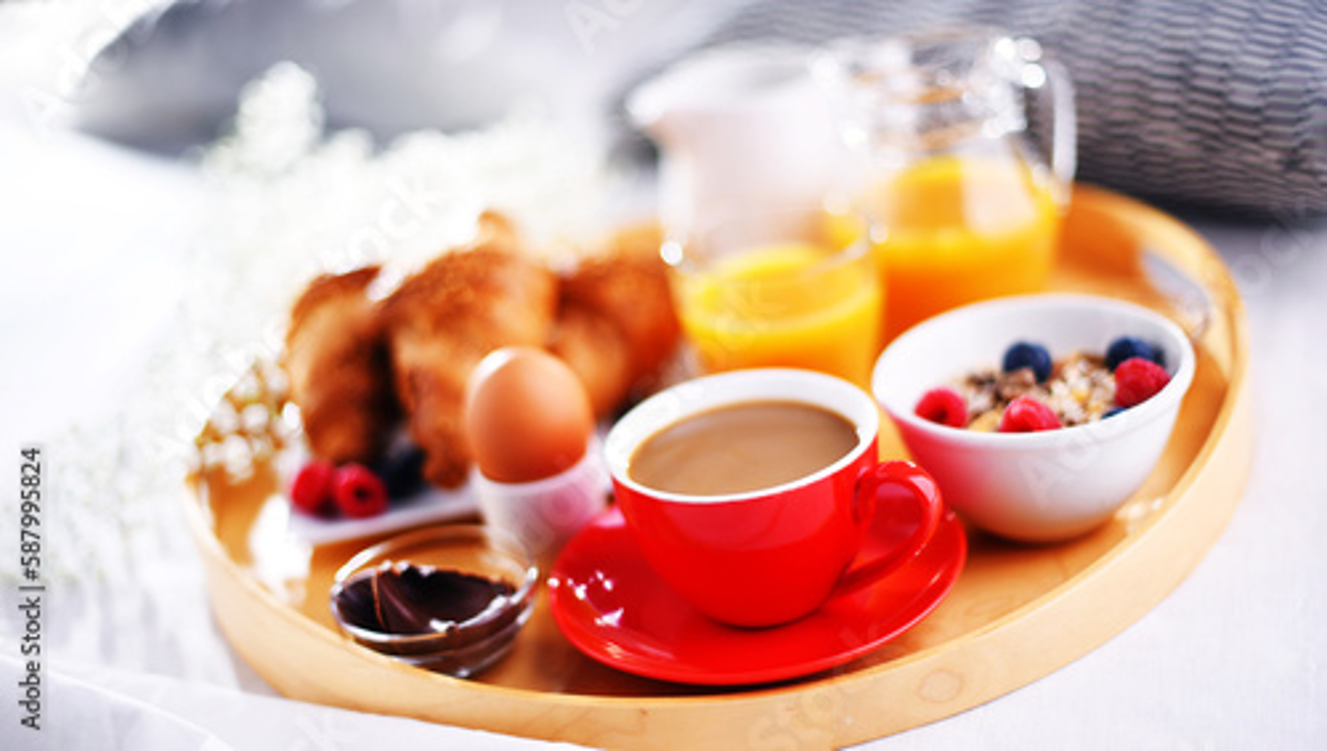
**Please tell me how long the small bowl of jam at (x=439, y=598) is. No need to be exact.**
At its longest, the small bowl of jam at (x=439, y=598) measures roughly 78 millimetres.

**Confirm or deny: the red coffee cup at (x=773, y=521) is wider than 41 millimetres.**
Yes.

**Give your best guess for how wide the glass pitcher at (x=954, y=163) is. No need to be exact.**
The real-world width of the glass pitcher at (x=954, y=163) is close to 128 millimetres.

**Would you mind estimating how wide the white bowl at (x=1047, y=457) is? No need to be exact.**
The white bowl at (x=1047, y=457) has a width of 110 millimetres.

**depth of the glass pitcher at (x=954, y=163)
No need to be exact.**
The distance from the camera to the glass pitcher at (x=954, y=163) is 874 millimetres.

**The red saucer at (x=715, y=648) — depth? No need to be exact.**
The red saucer at (x=715, y=648) appears at a camera distance of 663 millimetres.

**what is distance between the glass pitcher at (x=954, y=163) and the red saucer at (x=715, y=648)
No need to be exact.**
The estimated distance from the red saucer at (x=715, y=648) to the glass pitcher at (x=954, y=163) is 314 millimetres.

